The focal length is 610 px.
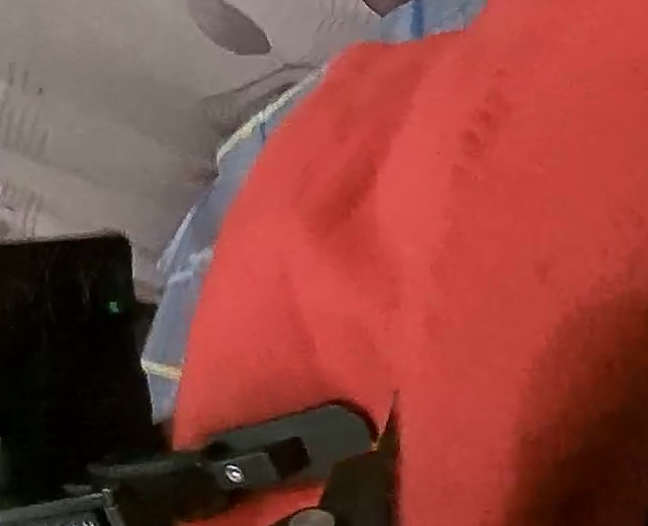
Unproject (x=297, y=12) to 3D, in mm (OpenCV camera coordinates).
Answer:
(-26, -170, 398)

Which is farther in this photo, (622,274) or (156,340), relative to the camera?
(156,340)

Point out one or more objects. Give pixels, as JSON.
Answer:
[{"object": "red garment", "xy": [584, 214]}]

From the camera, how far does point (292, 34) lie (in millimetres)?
426

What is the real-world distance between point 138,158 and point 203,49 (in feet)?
0.859

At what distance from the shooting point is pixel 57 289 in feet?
0.716

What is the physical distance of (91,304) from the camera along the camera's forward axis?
0.761 ft

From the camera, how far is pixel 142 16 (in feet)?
1.486

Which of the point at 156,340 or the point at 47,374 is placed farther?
the point at 156,340

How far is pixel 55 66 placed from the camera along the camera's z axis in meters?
0.536

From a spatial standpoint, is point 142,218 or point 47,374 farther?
point 142,218

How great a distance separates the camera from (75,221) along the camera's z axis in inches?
35.45

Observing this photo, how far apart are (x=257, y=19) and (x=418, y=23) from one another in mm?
163

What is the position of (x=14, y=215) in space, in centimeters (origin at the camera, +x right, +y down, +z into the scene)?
(-52.5, -7.3, 92.1)

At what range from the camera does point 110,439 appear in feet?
0.724

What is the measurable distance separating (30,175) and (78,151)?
0.459 ft

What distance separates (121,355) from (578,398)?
0.667 ft

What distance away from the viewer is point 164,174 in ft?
2.401
